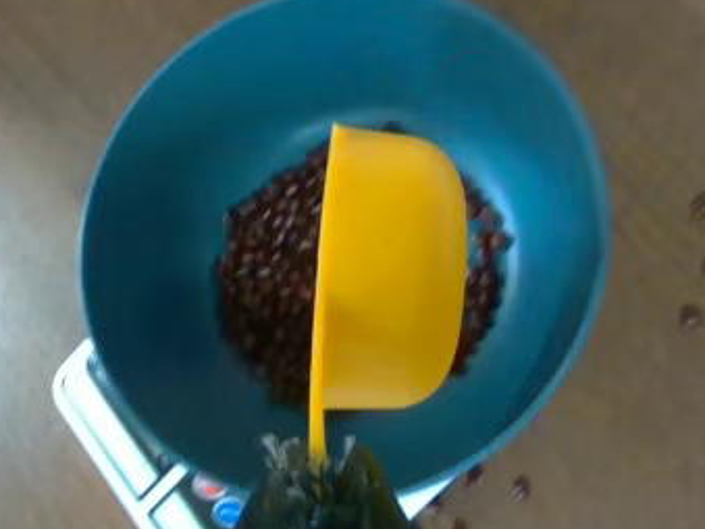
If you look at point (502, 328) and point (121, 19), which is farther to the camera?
point (121, 19)

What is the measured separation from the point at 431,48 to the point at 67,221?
0.712ft

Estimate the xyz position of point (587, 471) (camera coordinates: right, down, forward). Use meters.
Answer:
(0.093, 0.082, 0.274)

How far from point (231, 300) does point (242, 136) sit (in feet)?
0.22

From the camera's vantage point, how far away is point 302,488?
0.265ft

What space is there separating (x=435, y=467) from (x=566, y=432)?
103 mm

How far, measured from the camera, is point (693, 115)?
0.30m

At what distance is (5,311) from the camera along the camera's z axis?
0.34 meters

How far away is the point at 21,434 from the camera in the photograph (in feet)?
1.07

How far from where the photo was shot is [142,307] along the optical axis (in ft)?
0.80

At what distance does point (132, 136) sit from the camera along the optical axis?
237mm

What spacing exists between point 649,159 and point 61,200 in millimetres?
290

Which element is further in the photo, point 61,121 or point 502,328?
point 61,121

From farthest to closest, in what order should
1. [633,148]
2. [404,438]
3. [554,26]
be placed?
[554,26] > [633,148] > [404,438]

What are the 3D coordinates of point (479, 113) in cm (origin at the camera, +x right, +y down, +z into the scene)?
(4.6, -5.5, 24.5)

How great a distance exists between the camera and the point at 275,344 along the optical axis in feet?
0.86

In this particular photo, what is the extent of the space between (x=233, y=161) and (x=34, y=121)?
162 millimetres

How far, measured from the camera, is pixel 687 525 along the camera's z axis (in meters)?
0.26

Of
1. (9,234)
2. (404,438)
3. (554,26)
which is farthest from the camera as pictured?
(9,234)

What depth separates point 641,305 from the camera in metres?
0.28

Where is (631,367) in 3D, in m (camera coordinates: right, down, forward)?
(0.113, 0.041, 0.279)

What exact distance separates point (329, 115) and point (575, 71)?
0.397 feet
